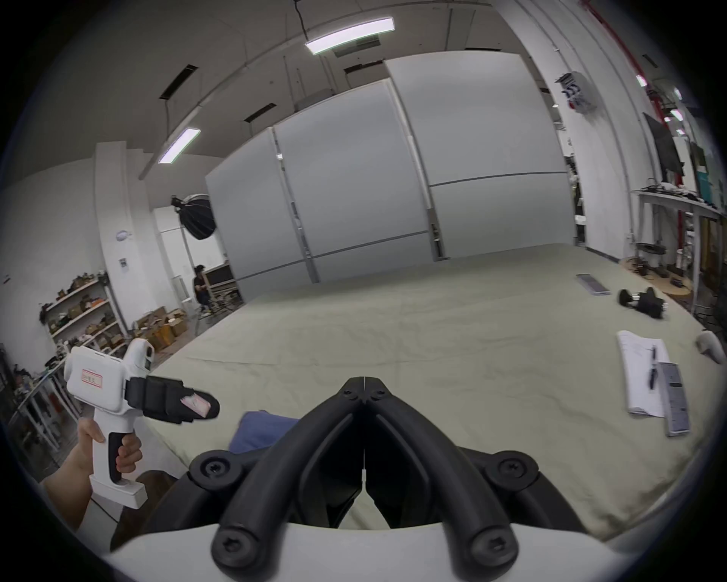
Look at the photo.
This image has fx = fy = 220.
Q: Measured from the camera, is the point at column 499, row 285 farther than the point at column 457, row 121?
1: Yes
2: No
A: 2
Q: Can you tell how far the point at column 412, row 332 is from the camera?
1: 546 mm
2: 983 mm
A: 1
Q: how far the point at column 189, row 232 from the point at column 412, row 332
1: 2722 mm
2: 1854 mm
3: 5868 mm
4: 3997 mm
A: 4
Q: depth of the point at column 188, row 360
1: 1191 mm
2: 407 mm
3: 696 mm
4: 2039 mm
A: 3
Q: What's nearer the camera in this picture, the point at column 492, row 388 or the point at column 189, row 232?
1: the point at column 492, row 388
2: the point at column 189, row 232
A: 1
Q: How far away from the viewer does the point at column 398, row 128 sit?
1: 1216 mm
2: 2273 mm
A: 1
